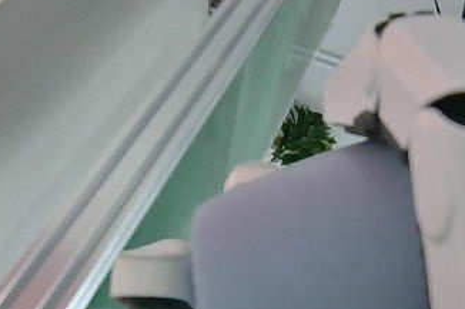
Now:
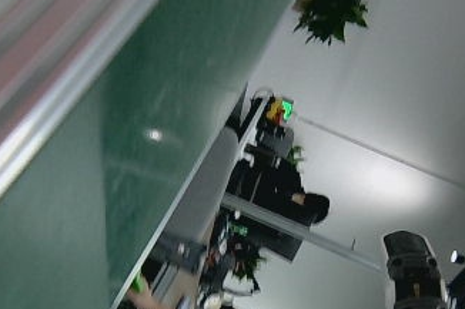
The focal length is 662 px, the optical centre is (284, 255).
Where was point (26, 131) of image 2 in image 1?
out of view
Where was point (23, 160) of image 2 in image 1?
out of view
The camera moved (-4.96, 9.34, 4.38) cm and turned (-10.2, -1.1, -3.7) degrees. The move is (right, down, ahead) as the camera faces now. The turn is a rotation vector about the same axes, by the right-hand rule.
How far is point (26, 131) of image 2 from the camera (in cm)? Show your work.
Match in image 1: out of view, so can't triangulate
Depth by eye ≈ 24.0 cm
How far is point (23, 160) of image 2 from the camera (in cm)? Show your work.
Match in image 1: out of view, so can't triangulate
Depth by eye ≈ 24.3 cm
